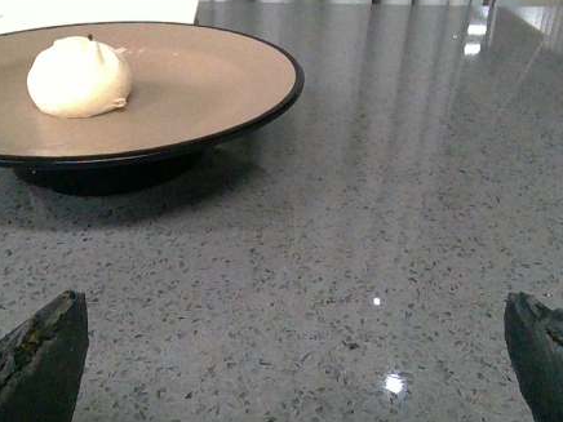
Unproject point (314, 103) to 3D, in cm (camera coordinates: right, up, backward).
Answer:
(2.4, 8.0, -38.4)

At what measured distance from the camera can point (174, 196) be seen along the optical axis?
26.3 cm

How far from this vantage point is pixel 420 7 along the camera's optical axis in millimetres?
684

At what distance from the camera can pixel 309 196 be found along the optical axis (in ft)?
0.886

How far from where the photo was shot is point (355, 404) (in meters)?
0.165

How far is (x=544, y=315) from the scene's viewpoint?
94 mm

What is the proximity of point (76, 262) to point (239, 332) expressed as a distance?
0.264 feet

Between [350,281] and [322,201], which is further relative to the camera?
[322,201]

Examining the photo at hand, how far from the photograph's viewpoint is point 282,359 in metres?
0.179

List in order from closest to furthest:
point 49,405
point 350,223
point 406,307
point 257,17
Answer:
point 49,405 → point 406,307 → point 350,223 → point 257,17

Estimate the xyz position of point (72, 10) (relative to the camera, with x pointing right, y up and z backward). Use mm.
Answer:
(-252, 243, -595)

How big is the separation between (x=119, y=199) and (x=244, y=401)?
0.137 m

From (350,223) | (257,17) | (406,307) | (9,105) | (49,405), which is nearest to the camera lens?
(49,405)

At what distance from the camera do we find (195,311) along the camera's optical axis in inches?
7.67

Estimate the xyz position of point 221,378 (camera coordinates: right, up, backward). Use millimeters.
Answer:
(-20, -55, -170)

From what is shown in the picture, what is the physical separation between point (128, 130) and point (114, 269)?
0.308 ft

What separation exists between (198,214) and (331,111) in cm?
16.2

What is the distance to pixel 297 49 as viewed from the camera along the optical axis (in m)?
0.504

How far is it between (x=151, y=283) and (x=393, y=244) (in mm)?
109

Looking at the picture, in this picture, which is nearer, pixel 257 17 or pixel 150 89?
pixel 150 89

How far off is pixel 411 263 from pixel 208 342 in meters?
0.096

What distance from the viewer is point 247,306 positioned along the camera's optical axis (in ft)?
0.654

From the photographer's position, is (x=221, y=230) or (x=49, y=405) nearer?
(x=49, y=405)
